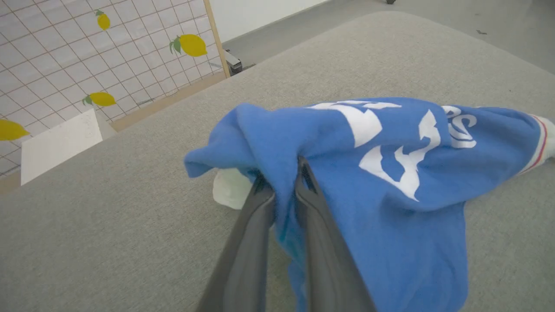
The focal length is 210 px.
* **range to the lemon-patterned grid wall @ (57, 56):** 49cm
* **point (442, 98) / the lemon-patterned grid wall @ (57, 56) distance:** 79cm
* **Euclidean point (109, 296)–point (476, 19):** 173cm
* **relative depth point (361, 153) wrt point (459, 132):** -5cm
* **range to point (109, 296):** 16cm
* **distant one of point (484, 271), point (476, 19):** point (476, 19)
